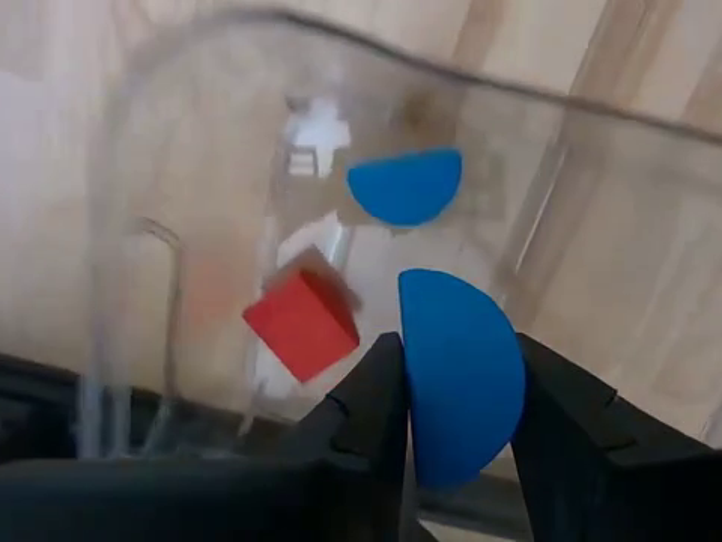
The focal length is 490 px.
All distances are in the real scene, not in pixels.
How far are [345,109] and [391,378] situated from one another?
13.5 cm

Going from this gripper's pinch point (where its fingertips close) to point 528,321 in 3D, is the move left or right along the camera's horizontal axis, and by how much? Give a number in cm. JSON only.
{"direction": "right", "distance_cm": 5.6}

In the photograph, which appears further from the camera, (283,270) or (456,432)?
(283,270)

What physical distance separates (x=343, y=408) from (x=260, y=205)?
0.144m

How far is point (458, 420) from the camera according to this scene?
0.081 meters

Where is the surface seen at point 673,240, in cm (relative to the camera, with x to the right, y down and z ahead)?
(13.5, -1.3, 20.0)

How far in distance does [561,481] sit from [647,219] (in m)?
0.171

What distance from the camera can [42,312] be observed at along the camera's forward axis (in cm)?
21.7

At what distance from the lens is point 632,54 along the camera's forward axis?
17.8 cm

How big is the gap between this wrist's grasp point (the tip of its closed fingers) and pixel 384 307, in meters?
0.104

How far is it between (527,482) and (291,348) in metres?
0.124

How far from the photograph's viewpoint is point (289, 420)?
9.11 inches

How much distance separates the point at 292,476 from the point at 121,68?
19.3 centimetres

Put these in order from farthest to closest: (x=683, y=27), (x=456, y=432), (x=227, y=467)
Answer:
(x=683, y=27), (x=456, y=432), (x=227, y=467)

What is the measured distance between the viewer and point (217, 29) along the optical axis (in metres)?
0.180

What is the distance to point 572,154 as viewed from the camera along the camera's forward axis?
19.0 centimetres

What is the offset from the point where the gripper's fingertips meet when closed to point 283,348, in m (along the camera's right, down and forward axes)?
(-0.048, 0.009, 0.081)

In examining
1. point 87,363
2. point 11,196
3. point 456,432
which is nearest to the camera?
point 456,432

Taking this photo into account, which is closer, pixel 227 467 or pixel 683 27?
pixel 227 467

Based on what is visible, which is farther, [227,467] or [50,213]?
[50,213]

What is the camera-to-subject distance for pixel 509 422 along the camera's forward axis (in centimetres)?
7.9

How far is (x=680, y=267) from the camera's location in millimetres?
204

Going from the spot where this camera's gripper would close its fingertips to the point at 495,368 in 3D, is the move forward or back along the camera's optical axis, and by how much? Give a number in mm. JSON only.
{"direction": "back", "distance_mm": 26}

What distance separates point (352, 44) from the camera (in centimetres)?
18.1

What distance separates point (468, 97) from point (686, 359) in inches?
6.28

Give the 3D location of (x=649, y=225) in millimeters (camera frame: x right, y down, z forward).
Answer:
(123, -20, 198)

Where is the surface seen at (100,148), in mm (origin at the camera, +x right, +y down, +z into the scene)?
(-99, -47, 195)
